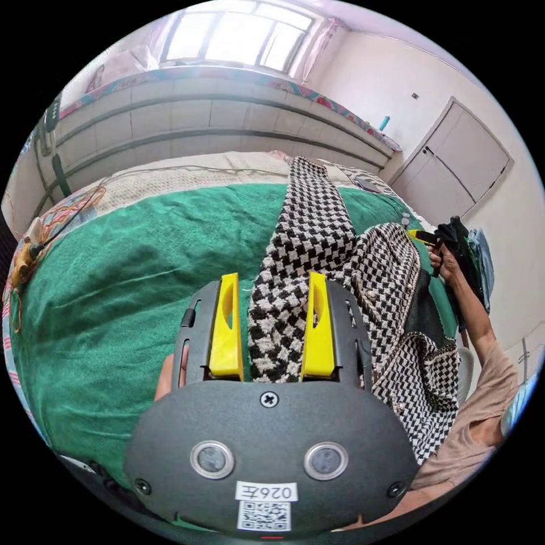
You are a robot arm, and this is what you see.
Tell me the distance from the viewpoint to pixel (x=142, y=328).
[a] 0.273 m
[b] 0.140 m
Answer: b
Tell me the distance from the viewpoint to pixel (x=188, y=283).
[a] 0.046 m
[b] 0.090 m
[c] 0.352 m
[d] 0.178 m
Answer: d
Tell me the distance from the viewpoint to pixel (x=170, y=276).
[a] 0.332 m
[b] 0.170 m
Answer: b
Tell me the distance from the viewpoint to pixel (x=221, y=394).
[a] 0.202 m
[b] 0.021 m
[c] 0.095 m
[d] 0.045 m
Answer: d
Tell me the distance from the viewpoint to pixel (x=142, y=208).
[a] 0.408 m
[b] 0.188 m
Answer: b
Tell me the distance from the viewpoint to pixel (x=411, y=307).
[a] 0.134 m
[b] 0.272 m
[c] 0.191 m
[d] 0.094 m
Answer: b
